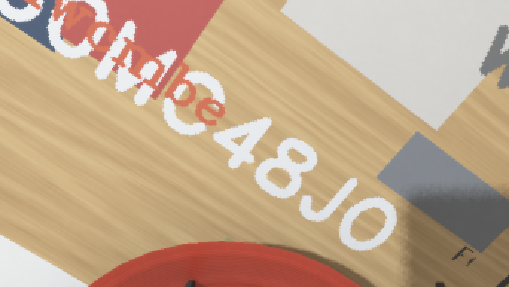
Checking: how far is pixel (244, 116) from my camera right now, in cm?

Pixel (244, 116) sits about 15.6 cm away.

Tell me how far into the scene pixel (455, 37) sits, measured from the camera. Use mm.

The depth is 135 mm.

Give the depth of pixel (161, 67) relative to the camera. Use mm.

Roughly 153 mm from the viewpoint.

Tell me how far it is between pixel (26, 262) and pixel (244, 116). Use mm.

It's about 112 mm.

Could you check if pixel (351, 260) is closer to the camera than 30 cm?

Yep.

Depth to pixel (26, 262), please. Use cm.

The camera is 19.2 cm from pixel (26, 262).

